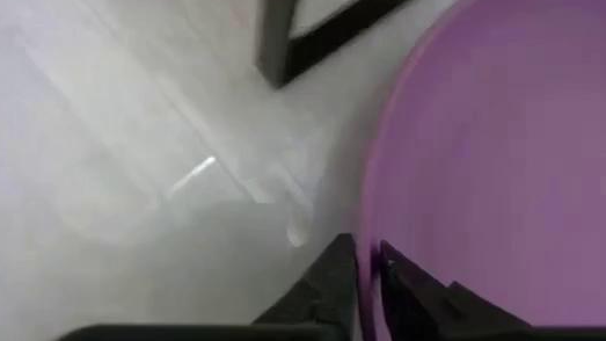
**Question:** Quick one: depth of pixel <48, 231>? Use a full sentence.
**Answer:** Seen from the camera, pixel <48, 231> lies at a depth of 104 mm.

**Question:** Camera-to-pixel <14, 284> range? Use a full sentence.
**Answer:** The camera's distance to pixel <14, 284> comes out to 101 mm.

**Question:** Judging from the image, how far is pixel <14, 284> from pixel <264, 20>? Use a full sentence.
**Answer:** As the crow flies, pixel <14, 284> to pixel <264, 20> is 103 mm.

